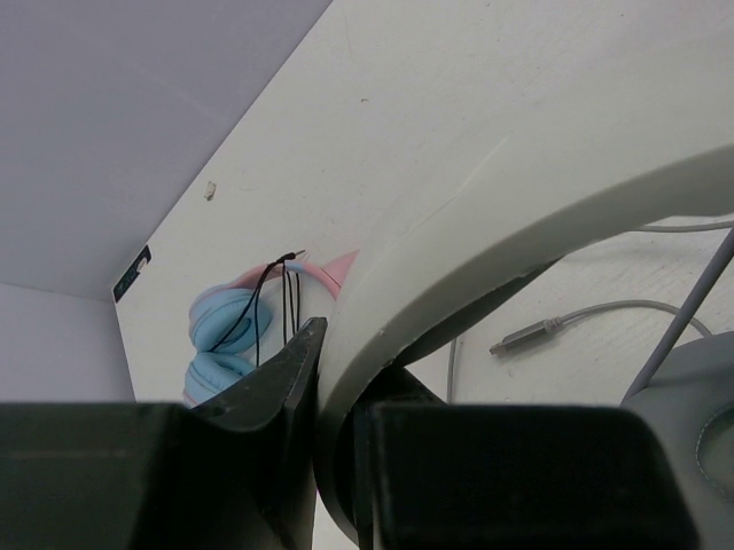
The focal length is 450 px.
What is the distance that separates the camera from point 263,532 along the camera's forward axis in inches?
2.69

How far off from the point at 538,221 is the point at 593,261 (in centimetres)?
29.9

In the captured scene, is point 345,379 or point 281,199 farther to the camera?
point 281,199

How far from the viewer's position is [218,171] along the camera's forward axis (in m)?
0.636

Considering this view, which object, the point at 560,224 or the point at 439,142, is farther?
the point at 439,142

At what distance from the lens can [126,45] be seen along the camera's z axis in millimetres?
507

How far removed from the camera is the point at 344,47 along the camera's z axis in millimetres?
536

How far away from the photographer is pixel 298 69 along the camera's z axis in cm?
57.9

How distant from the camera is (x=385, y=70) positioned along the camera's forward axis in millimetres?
487

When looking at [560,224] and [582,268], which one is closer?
[560,224]

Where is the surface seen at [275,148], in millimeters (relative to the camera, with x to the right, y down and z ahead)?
(-105, -166, 571)

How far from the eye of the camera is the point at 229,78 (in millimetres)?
588

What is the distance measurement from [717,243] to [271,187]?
44.4 centimetres

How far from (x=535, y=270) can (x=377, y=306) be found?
0.027m

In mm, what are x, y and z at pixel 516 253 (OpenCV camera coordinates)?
(23, -4, 64)

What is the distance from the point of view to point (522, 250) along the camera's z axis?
0.209ft

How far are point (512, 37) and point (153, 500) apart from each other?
46.4cm

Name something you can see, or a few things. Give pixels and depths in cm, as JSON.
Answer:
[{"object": "arched white headband", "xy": [516, 218], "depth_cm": 6.3}]
